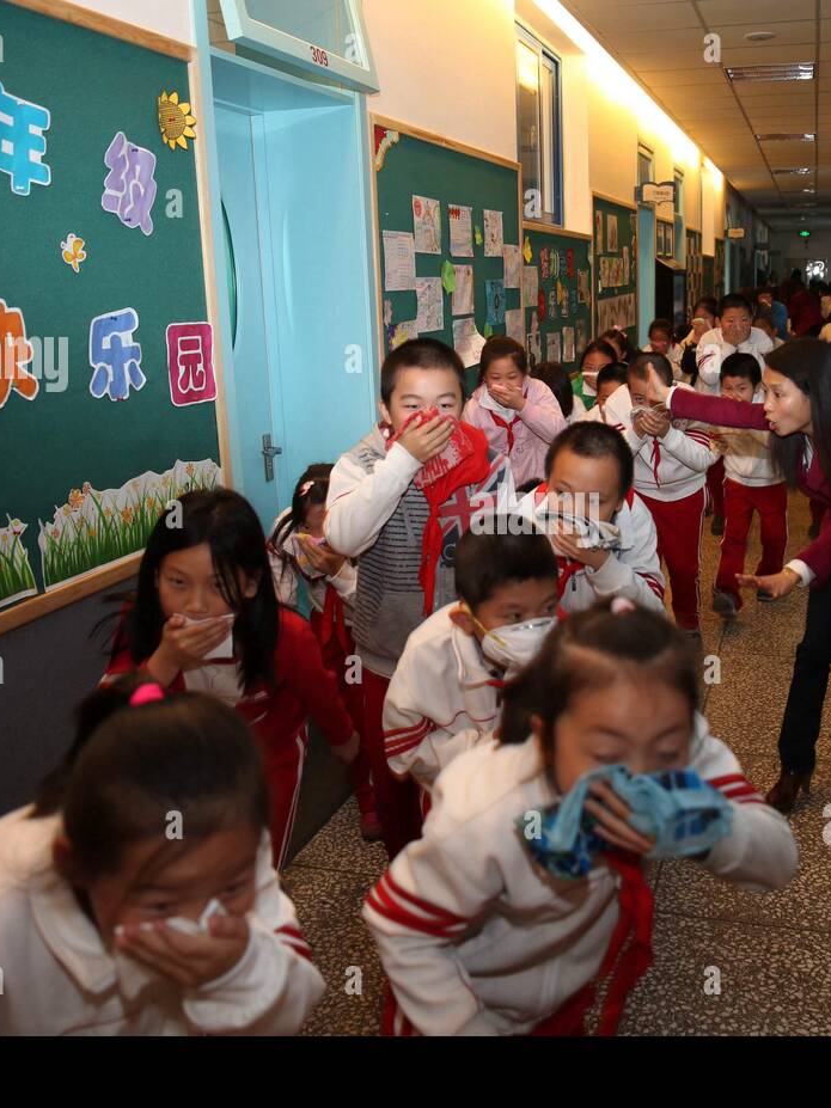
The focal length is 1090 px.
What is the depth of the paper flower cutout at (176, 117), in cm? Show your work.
Edge pixels: (175, 91), (175, 150)
Physical size ≈ 16.6 cm
Size in pixels = 150 - 91 = 59 px
Distance from the camera = focal length * physical size / size in pixels = 1090 * 16.6 / 59 = 306.7 cm
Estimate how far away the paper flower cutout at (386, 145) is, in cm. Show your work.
Edge pixels: (381, 126), (379, 172)
Physical size ≈ 19.3 cm
Size in pixels = sqrt((381 - 379)^2 + (172 - 126)^2) = 46 px
Distance from the camera = focal length * physical size / size in pixels = 1090 * 19.3 / 46 = 457.3 cm
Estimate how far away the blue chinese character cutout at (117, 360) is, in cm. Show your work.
Edge pixels: (116, 310), (118, 402)
Physical size ≈ 24.0 cm
Size in pixels = sqrt((118 - 116)^2 + (402 - 310)^2) = 92 px
Distance from the camera = focal length * physical size / size in pixels = 1090 * 24.0 / 92 = 284.3 cm
